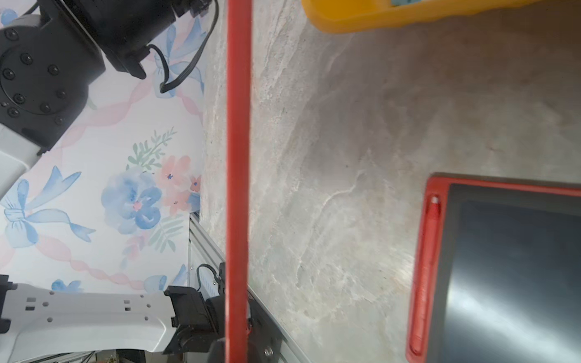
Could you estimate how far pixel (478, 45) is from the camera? 8.5 inches
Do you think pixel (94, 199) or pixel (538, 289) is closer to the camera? Pixel (538, 289)
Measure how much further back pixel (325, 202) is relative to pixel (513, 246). 5.0 inches
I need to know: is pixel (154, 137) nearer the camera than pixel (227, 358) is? No
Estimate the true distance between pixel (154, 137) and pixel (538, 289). 26.1 inches
